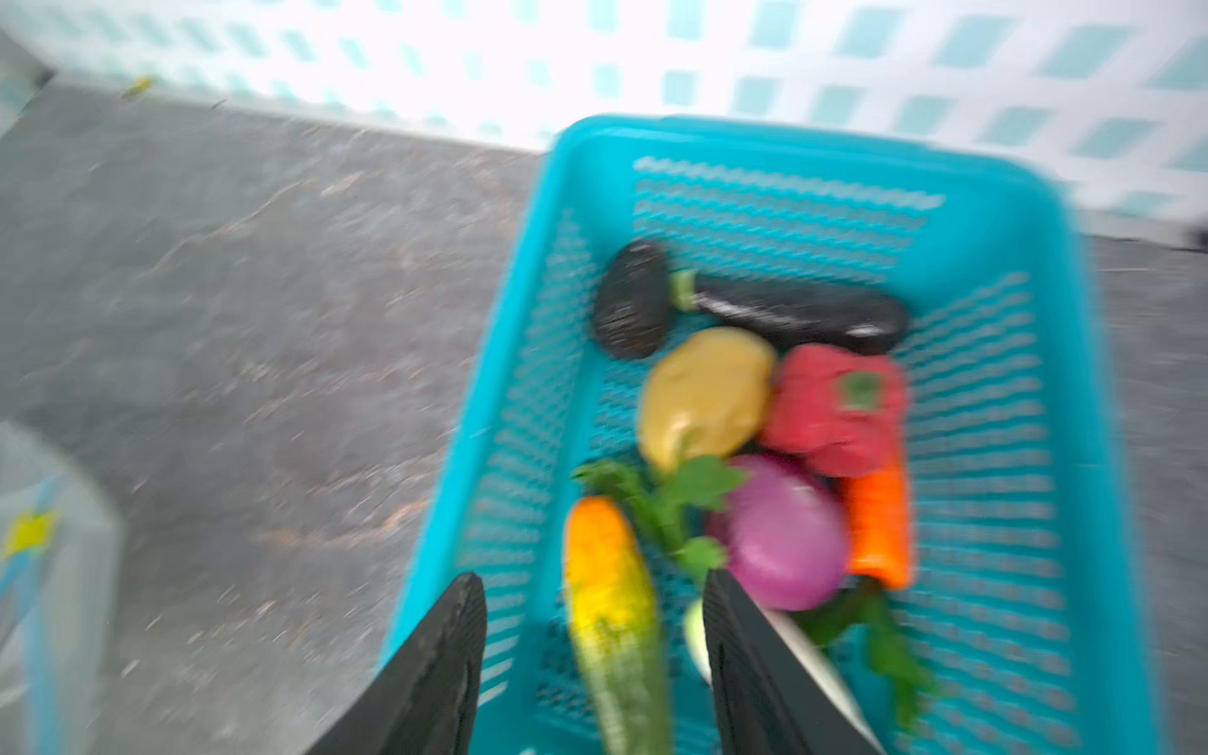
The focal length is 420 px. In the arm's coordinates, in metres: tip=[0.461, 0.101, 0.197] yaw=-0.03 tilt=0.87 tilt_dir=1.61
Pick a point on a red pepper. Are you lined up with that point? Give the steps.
Red pepper: pixel (837, 413)
Spot straight below the gripper: (611, 574)
Error right in the image ≈ 0.117 m
Error up in the image ≈ 0.071 m
Image right, in the arm's axes = (cos(yaw), sin(yaw)) = (cos(-0.03), sin(-0.03)) = (1.000, -0.030)
Image up, in the arm's axes = (-sin(yaw), cos(yaw)) = (0.030, 1.000)
Move = error right × image right + error up × image up = 0.117 × (1.000, -0.030) + 0.071 × (0.030, 1.000) = (0.119, 0.067) m
New position = tip + move = (0.461, 0.101) + (0.119, 0.067) = (0.580, 0.168) m
Length of the move = √(0.119² + 0.067²) = 0.137 m
Lined up (within 0.02 m)? 0.137 ≥ 0.02, so no
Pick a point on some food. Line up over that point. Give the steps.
Food: pixel (702, 407)
Spot straight below the gripper: (611, 574)
Error right in the image ≈ 0.054 m
Error up in the image ≈ 0.082 m
Image right, in the arm's axes = (cos(yaw), sin(yaw)) = (cos(-0.03), sin(-0.03)) = (1.000, -0.030)
Image up, in the arm's axes = (-sin(yaw), cos(yaw)) = (0.030, 1.000)
Move = error right × image right + error up × image up = 0.054 × (1.000, -0.030) + 0.082 × (0.030, 1.000) = (0.056, 0.080) m
New position = tip + move = (0.461, 0.101) + (0.056, 0.080) = (0.517, 0.181) m
Length of the move = √(0.056² + 0.080²) = 0.098 m
Lined up before the move (within 0.02 m)? 0.098 ≥ 0.02, so no
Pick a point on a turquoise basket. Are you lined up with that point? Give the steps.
Turquoise basket: pixel (761, 200)
Spot straight below the gripper: (611, 574)
Error right in the image ≈ 0.096 m
Error up in the image ≈ 0.194 m
Image right, in the arm's axes = (cos(yaw), sin(yaw)) = (cos(-0.03), sin(-0.03)) = (1.000, -0.030)
Image up, in the arm's axes = (-sin(yaw), cos(yaw)) = (0.030, 1.000)
Move = error right × image right + error up × image up = 0.096 × (1.000, -0.030) + 0.194 × (0.030, 1.000) = (0.102, 0.191) m
New position = tip + move = (0.461, 0.101) + (0.102, 0.191) = (0.563, 0.292) m
Length of the move = √(0.102² + 0.191²) = 0.217 m
Lined up (within 0.02 m)? 0.217 ≥ 0.02, so no
